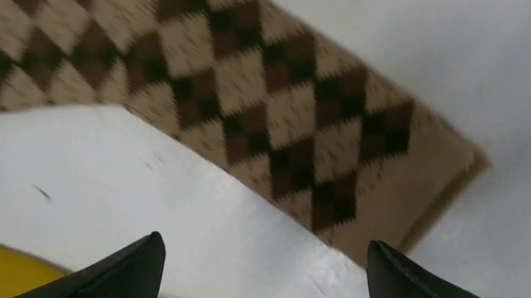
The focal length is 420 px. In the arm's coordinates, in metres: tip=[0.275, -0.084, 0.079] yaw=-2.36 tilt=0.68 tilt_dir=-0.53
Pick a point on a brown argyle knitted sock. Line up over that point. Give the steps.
Brown argyle knitted sock: at (55, 25)
Spot straight below the gripper: (293, 209)
Gap right in the image: about -0.121 m
Gap up in the image: about 0.088 m
Image right, in the arm's axes = (cos(yaw), sin(yaw)) = (cos(-2.36), sin(-2.36)) = (-0.710, -0.704)
Image up, in the arm's axes = (-sin(yaw), cos(yaw)) = (0.704, -0.710)
Move = gap right * image right + gap up * image up = -0.121 * (-0.710, -0.704) + 0.088 * (0.704, -0.710) = (0.148, 0.023) m
New position = tip + move = (0.275, -0.084) + (0.148, 0.023) = (0.423, -0.061) m
Distance to move = sqrt(0.148^2 + 0.023^2) = 0.150 m
Lined up to begin with (within 0.02 m)? 0.150 >= 0.02, so no
